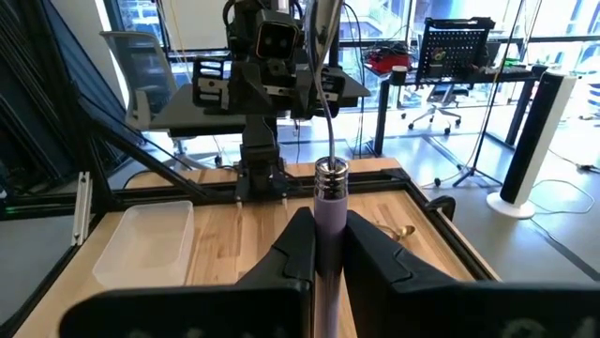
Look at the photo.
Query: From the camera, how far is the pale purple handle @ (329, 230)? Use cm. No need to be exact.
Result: 9 cm.
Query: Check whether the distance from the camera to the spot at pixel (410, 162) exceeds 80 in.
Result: yes
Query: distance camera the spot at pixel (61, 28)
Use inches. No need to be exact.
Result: Around 100 in.
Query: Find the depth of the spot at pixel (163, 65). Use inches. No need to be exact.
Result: The spot at pixel (163, 65) sits about 79 in away.
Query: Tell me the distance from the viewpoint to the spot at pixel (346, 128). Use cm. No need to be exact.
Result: It's about 332 cm away.
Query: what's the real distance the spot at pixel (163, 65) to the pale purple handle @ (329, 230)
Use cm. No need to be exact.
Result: That's roughly 225 cm.
